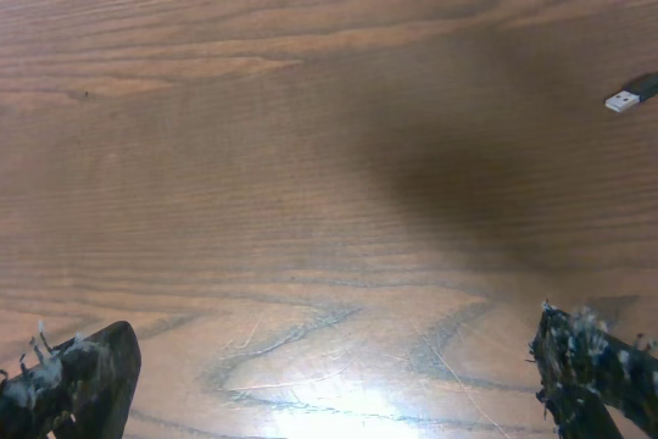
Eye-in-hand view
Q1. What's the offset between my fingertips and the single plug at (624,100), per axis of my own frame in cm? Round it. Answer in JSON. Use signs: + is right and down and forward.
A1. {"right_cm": 18, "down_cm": -4, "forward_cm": 18}

